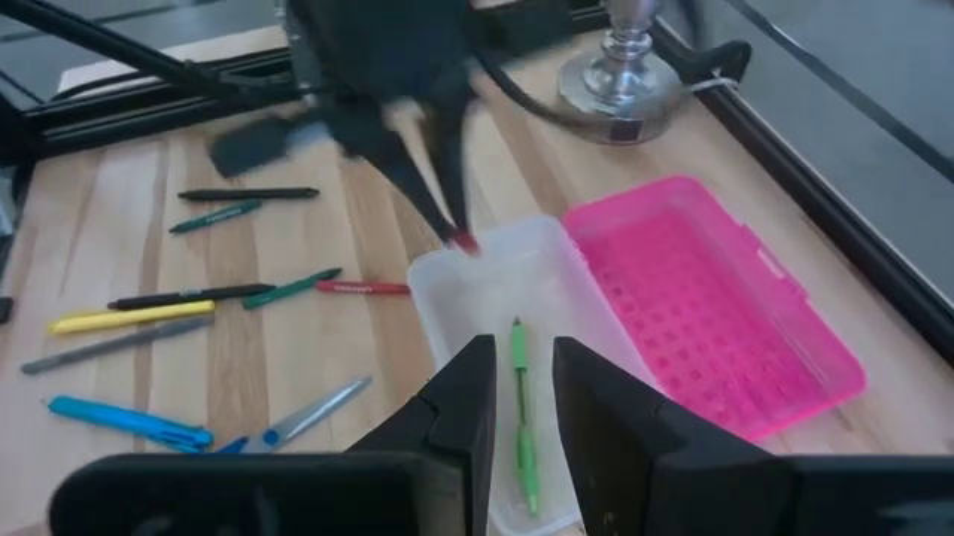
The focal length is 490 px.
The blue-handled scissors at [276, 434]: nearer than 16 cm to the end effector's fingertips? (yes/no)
no
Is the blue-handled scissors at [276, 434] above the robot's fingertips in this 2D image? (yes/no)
No.
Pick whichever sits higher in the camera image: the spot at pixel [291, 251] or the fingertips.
The spot at pixel [291, 251] is higher in the camera image.
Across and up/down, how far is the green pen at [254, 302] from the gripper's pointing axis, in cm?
It's 20.2 cm left and 11.2 cm down.
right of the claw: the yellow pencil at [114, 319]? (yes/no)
no
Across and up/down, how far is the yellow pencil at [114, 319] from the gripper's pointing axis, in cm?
Move 31.8 cm left and 12.2 cm down.
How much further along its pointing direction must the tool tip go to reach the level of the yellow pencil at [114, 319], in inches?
10.5 in along the approach axis.
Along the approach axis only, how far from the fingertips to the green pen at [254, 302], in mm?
279 mm from the fingertips.
